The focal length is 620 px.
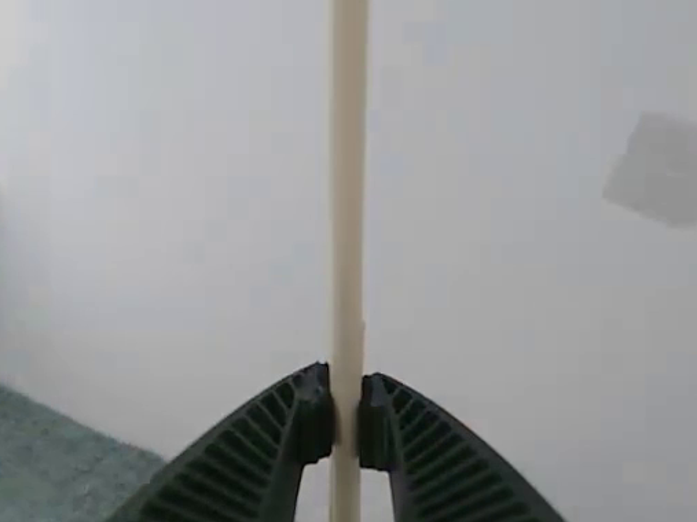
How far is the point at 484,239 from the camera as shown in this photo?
0.423 m

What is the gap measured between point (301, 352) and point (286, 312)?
1.37 inches

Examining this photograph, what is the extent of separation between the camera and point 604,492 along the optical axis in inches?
16.85

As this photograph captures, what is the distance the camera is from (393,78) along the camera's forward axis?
41.5cm

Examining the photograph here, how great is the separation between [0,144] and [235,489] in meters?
0.566

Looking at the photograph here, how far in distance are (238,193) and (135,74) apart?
121mm

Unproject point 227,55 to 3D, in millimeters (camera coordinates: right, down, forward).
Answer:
(-88, -151, 466)

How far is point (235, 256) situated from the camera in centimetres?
50.8

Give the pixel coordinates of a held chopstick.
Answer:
(347, 140)

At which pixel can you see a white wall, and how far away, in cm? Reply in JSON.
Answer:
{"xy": [560, 348], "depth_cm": 41.9}

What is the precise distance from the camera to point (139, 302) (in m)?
0.553

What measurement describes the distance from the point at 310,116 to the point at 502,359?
0.225m

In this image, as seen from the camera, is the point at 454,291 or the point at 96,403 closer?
the point at 454,291

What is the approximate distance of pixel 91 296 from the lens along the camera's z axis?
570 millimetres

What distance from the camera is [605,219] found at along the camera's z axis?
1.279 feet

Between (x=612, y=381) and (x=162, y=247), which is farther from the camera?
(x=162, y=247)

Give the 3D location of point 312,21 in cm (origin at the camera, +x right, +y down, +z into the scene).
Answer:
(-2.4, -16.6, 43.5)

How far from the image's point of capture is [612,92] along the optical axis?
368 millimetres

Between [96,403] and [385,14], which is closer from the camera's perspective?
[385,14]
